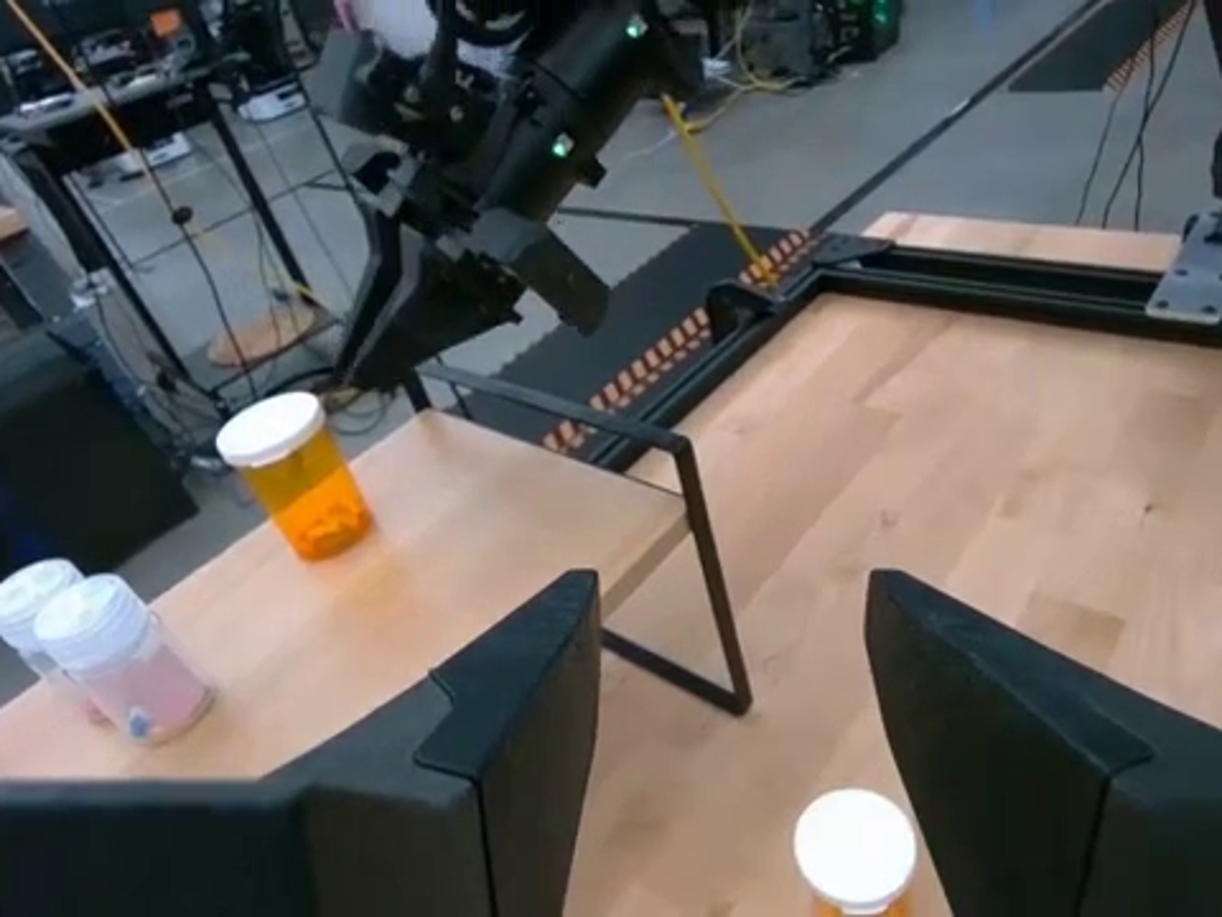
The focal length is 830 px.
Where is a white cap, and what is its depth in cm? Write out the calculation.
Location: (278, 424)
Endpoints: (221, 455), (321, 405)
Span in the image = sqrt((321 - 221)^2 + (455 - 405)^2) = 112 px
Actual span: about 4.4 cm
Distance from the camera = focal length * actual span / span in the image = 830 * 4.4 / 112 = 32.6 cm
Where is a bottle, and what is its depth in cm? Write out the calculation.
Location: (103, 635)
Endpoints: (61, 592), (189, 727)
Span in the image = sqrt((189 - 61)^2 + (727 - 592)^2) = 186 px
Actual span: about 6.6 cm
Distance from the camera = focal length * actual span / span in the image = 830 * 6.6 / 186 = 29.5 cm
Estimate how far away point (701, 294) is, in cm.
270.6
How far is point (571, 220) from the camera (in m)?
3.549
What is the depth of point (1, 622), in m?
0.289
